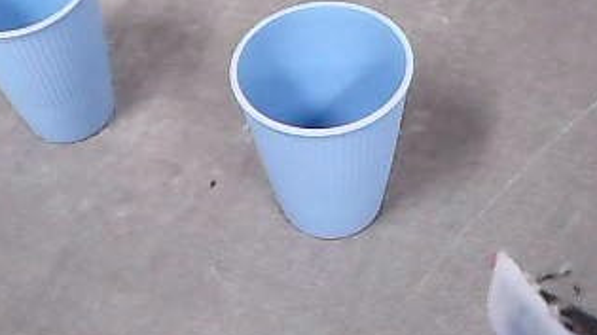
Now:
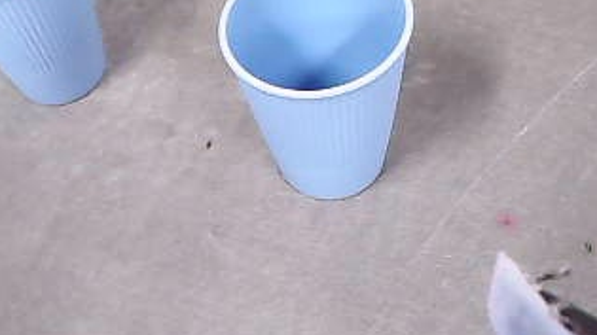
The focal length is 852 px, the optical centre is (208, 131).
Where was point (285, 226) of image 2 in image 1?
[286, 263]
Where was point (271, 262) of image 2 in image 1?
[272, 297]
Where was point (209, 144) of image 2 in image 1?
[213, 184]
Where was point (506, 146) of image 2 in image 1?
[498, 192]
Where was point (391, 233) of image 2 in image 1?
[388, 272]
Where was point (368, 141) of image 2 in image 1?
[368, 180]
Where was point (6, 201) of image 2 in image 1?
[15, 234]
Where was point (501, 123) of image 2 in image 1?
[493, 171]
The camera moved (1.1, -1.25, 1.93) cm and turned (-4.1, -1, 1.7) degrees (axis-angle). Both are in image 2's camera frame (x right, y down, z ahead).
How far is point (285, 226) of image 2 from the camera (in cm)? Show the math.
Match in image 1: (286, 263)
Lens distortion: small
Without the rotation = (286, 263) rotated by (4.1, 1, -1.7) degrees = (303, 199)
Shift in y = 199 - 226 = -27 px
Pixels from centre = 199 - 131 = 68 px
Depth = (focal length * move down - pixels from centre * move ahead) / shift = (852 * (-1.25) - 68 * 1.93) / (-27) = (-1065 - 131.24) / (-27) = -1196.24 / (-27) = 44.3 cm
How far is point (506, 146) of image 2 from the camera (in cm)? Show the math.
Match in image 1: (498, 192)
Lens distortion: small
Without the rotation = (498, 192) rotated by (4.1, 1, -1.7) degrees = (515, 122)
Shift in y = 122 - 146 = -24 px
Pixels from centre = 122 - 131 = -9 px
Depth = (focal length * move down - pixels from centre * move ahead) / shift = (852 * (-1.25) - (-9) * 1.93) / (-24) = (-1065 - (-17.37)) / (-24) = -1047.63 / (-24) = 43.7 cm
